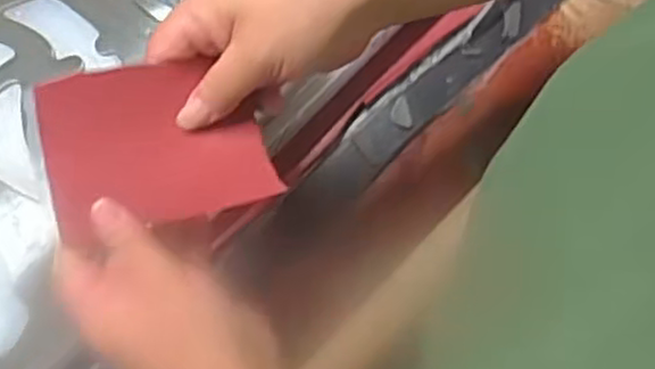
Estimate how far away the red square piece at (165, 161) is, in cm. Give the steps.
Endpoints: (41, 158), (270, 158)
Physical span ≈ 11.1 cm
Span in the image = 270 - 41 = 229 px
Focal length ≈ 770 px
Depth = focal length * physical span / span in the image = 770 * 11.1 / 229 = 37.3 cm
